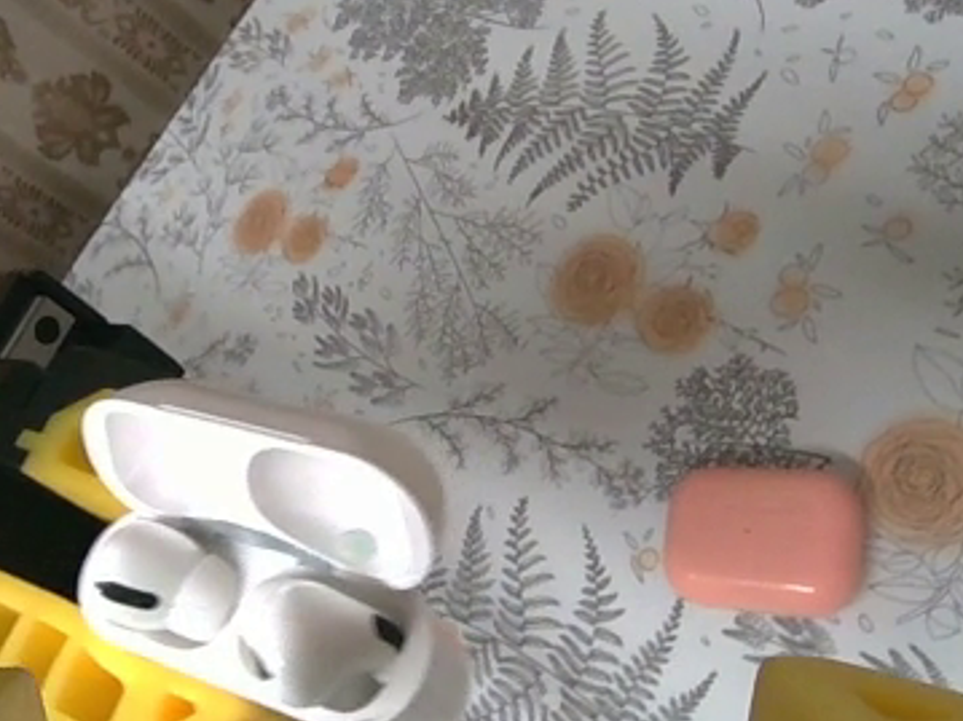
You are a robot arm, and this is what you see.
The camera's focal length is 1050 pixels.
Is the coral-pink pebble-like case seen at <757, 540> narrow enough for the robot's fingers, which open to 10cm?
Answer: Yes.
in the frame, does the coral-pink pebble-like case seen at <757, 540> sit left or right of the white charging case seen at <250, 473>?
Answer: right
Using the coral-pink pebble-like case seen at <757, 540> as the baseline, is the white charging case seen at <250, 473> farther from the camera or closer to it?
Answer: closer
